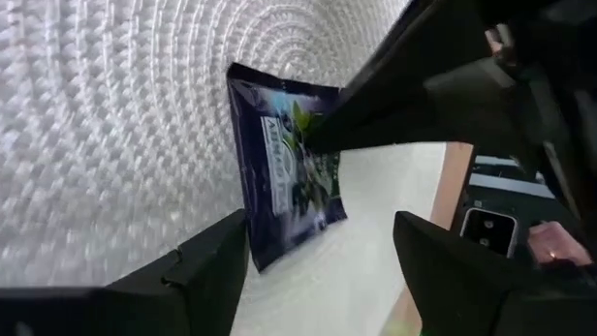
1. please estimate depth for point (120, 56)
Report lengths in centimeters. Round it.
I'd say 8 centimeters.
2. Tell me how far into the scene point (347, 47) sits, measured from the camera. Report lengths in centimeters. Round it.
The depth is 15 centimeters.
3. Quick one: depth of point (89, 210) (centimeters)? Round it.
It's roughly 8 centimeters from the lens.
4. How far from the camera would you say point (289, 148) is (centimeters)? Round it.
Point (289, 148) sits about 12 centimeters away.
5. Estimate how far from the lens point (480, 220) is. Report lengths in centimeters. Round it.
30 centimeters from the camera.
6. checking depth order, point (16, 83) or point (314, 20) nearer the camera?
Point (16, 83) is nearer the lens.
